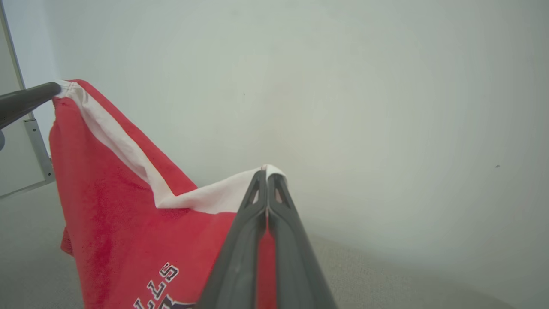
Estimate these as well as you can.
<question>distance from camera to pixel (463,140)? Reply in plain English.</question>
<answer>The camera sees pixel (463,140) at a depth of 16.0 in.</answer>
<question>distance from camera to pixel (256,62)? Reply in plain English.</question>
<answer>The camera sees pixel (256,62) at a depth of 20.4 in.</answer>
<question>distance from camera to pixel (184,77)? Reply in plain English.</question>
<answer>The camera sees pixel (184,77) at a depth of 24.2 in.</answer>
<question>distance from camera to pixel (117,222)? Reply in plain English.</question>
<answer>The camera sees pixel (117,222) at a depth of 7.2 in.</answer>
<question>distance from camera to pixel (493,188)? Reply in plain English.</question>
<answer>The camera sees pixel (493,188) at a depth of 16.1 in.</answer>
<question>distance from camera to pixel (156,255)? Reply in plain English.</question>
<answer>The camera sees pixel (156,255) at a depth of 6.4 in.</answer>
